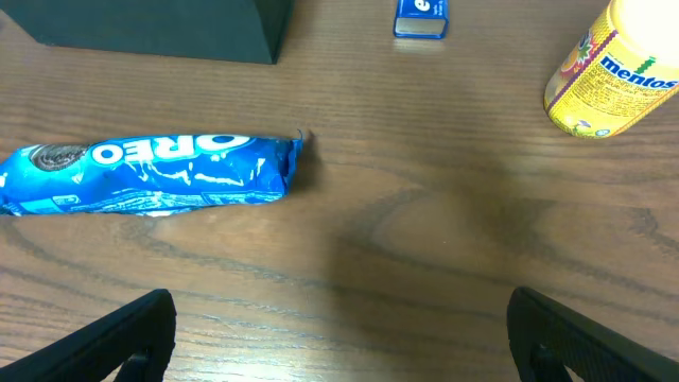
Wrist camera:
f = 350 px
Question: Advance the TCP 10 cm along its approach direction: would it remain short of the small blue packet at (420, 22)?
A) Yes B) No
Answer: A

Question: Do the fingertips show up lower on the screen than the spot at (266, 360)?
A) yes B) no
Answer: B

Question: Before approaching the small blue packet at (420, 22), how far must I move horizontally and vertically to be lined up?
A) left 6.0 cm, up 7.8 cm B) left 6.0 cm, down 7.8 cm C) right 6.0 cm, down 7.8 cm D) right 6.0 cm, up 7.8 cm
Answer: D

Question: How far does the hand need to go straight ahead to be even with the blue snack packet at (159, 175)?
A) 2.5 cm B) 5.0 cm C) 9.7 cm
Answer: C

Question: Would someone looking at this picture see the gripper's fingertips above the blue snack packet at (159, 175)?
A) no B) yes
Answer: A

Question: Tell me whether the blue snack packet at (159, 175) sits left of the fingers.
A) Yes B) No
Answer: A

